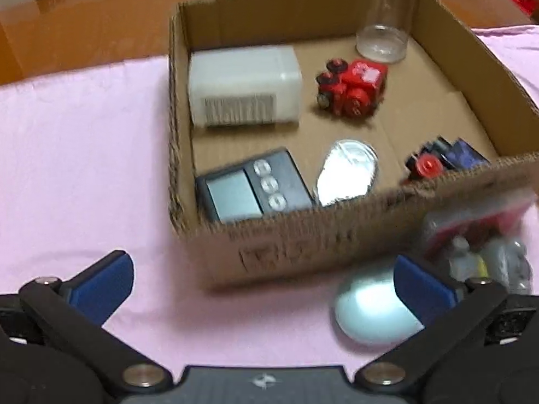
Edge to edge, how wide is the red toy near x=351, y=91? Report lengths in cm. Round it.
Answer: 5
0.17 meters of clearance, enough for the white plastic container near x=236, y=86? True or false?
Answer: true
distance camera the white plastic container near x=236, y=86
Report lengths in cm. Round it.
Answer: 29
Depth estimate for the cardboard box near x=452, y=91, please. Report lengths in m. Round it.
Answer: 0.34
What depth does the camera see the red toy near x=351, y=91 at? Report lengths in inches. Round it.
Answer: 12
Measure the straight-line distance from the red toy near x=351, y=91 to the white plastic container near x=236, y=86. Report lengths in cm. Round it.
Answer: 9
